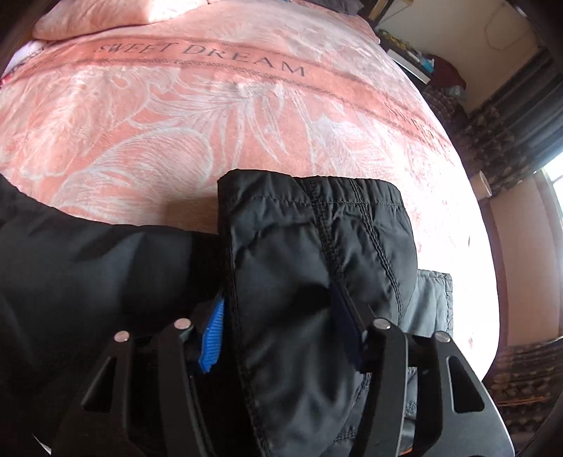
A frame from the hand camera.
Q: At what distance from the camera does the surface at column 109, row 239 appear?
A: 10.6 cm
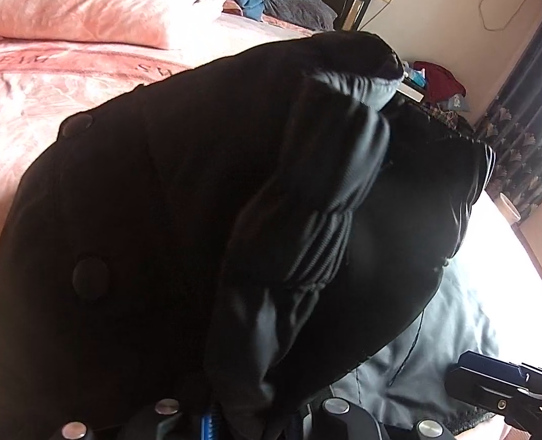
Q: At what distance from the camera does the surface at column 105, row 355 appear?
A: 9.6 cm
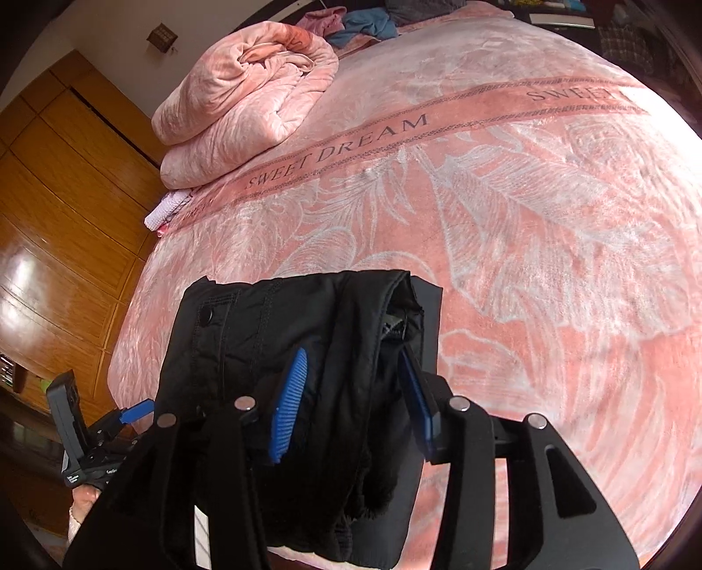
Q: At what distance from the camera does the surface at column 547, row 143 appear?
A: 21.8 cm
